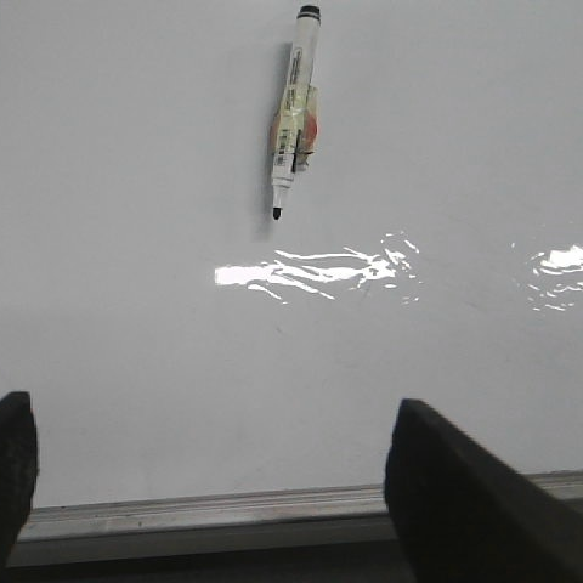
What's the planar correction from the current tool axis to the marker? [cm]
right: 5.4, up: 2.2

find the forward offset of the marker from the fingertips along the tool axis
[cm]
28.5

